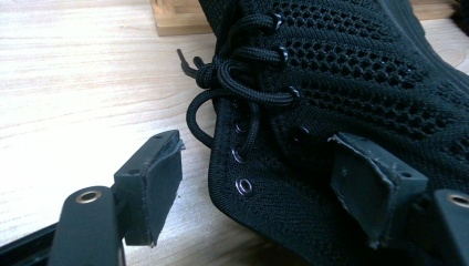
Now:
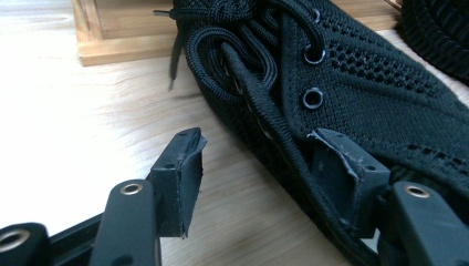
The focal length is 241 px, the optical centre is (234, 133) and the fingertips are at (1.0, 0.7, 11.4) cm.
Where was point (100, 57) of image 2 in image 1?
[173, 27]
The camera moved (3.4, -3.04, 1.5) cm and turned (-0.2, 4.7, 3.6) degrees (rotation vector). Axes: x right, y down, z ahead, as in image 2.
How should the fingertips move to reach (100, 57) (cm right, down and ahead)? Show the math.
Match in image 1: (173, 27)
Lens distortion: small
Without the rotation = (173, 27) rotated by (0.2, -4.7, -3.6) degrees = (145, 28)
Shift in x = 145 − 100 = 45 px
Pixels from centre = 145 − 234 = -89 px
Depth = (focal length × move right − pixels from centre × move ahead) / shift = (241 × 3.4 − (-89) × 1.5) / 45 = (819.4 − (-133.5)) / 45 = 952.9 / 45 = 21.2 cm
Right of the camera ≈ -12.0 cm
Down from the camera ≈ -6.8 cm
From the fingertips = (right, down, depth) − fingertips = (-12.0, -6.8, 21.2) − (1.0, 0.7, 11.4) = (-13.0, -7.5, 9.8) cm
If I closed now, would that point be between the fingertips? no
